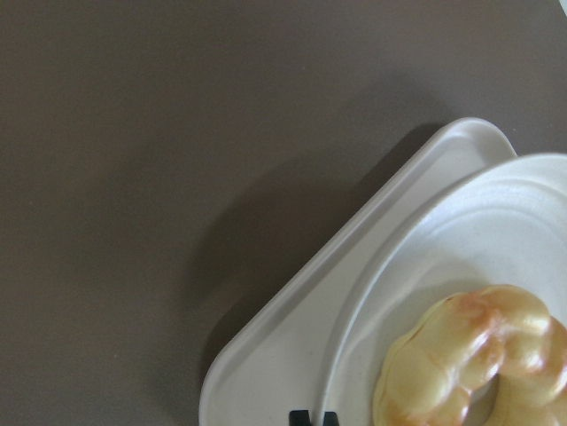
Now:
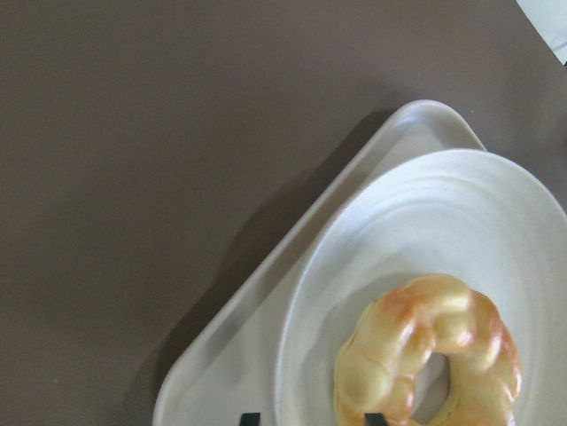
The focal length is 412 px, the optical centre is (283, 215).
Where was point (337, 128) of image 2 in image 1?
[389, 138]
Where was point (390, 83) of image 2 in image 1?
[440, 99]
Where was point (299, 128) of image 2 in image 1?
[355, 136]
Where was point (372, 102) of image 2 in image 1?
[423, 115]
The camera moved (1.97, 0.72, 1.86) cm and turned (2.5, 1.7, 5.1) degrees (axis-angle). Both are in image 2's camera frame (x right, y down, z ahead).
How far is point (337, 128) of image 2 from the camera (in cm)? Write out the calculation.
Same point in image 1: (389, 138)
Lens distortion: small
Corrected for the turn = (389, 138) rotated by (-2.5, -1.7, -5.1) degrees = (369, 148)
Shift in x = 369 - 337 = 32 px
Pixels from centre = 369 - 283 = 86 px
Depth = (focal length * move right - pixels from centre * move ahead) / shift = (412 * 1.97 - 86 * 1.86) / 32 = (811.64 - 159.96) / 32 = 651.68 / 32 = 20.4 cm
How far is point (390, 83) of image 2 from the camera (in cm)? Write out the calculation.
Same point in image 1: (440, 99)
Lens distortion: small
Corrected for the turn = (440, 99) rotated by (-2.5, -1.7, -5.1) degrees = (415, 107)
Shift in x = 415 - 390 = 25 px
Pixels from centre = 415 - 283 = 132 px
Depth = (focal length * move right - pixels from centre * move ahead) / shift = (412 * 1.97 - 132 * 1.86) / 25 = (811.64 - 245.52) / 25 = 566.12 / 25 = 22.6 cm
